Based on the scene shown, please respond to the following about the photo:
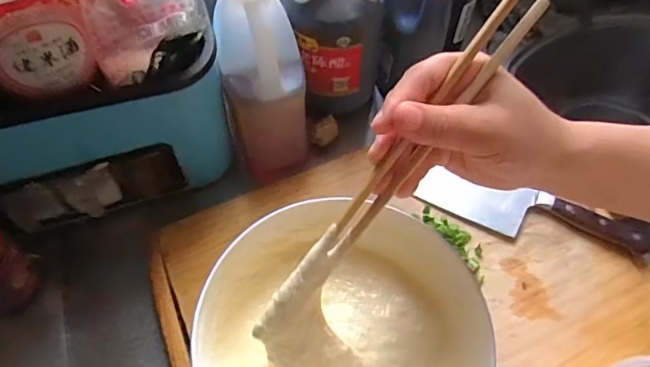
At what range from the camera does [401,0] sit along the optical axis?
1.976ft

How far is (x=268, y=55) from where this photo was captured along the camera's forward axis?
1.609 ft

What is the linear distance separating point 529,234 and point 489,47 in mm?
344

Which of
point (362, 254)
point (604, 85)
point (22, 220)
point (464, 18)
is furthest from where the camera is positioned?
point (604, 85)

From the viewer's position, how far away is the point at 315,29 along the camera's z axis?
0.54 metres

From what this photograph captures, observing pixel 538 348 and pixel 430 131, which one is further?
pixel 538 348

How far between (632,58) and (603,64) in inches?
2.09

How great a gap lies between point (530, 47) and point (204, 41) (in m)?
0.54

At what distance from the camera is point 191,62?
46.7 centimetres

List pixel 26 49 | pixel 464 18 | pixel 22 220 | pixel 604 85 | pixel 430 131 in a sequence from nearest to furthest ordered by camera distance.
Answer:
pixel 430 131, pixel 26 49, pixel 22 220, pixel 464 18, pixel 604 85

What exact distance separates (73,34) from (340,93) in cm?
30.3

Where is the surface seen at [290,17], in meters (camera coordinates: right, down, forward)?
(-0.037, -0.180, 0.532)

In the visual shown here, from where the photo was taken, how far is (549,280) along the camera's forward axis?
20.26 inches

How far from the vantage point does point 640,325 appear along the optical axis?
498 millimetres

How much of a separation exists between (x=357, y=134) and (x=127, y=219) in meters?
0.31

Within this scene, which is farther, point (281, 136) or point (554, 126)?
point (281, 136)

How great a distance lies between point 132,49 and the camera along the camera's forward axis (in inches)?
17.71

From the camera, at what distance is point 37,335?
1.751 feet

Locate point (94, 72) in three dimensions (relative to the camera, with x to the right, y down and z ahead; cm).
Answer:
(-20.2, -9.8, 44.3)

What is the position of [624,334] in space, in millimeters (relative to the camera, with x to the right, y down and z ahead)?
(311, 156, 496)

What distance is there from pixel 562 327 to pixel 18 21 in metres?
0.56

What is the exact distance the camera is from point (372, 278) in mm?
346
